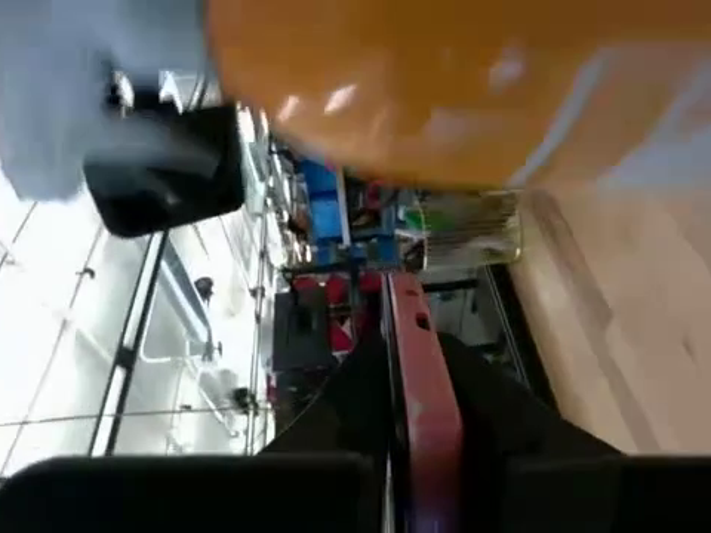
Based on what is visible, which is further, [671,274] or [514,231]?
[514,231]

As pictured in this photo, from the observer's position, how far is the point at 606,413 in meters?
0.358

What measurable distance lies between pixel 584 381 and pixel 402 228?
256 millimetres

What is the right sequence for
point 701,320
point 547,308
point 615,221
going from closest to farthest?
point 701,320 → point 615,221 → point 547,308

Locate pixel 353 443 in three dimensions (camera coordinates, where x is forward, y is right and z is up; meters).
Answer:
(0.060, 0.000, -0.022)

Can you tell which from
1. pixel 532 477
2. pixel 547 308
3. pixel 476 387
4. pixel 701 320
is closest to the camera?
pixel 532 477

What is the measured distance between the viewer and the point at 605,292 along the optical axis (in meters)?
0.346

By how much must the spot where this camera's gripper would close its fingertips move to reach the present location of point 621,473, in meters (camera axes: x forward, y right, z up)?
(-0.075, 0.008, 0.005)

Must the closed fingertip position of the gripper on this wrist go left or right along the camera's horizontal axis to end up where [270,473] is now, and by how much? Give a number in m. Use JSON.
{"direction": "left", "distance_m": 0.018}

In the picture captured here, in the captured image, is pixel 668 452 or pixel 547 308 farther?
pixel 547 308

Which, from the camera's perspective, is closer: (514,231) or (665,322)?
(665,322)

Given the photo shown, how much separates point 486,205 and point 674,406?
11.76 inches

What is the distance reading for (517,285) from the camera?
537 millimetres

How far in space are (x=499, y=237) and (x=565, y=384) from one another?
6.72 inches

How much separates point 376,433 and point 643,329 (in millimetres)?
300

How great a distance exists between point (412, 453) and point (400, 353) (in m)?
0.023

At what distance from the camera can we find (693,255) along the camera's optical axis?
0.249 meters

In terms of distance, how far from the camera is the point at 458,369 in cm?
8.3

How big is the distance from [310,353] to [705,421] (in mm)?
2870

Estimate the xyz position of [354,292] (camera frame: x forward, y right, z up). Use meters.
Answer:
(3.300, -0.005, -0.179)

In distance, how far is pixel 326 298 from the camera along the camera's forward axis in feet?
11.038

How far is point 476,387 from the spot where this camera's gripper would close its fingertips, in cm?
3.3

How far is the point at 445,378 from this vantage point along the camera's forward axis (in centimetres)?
7.8

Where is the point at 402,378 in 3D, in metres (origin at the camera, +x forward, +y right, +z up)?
(0.076, 0.007, -0.018)

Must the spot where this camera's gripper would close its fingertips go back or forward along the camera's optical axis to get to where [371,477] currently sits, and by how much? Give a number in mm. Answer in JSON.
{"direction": "back", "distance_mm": 75}

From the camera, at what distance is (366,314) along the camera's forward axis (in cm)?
331.5

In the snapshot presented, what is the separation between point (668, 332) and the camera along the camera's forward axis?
10.84 inches
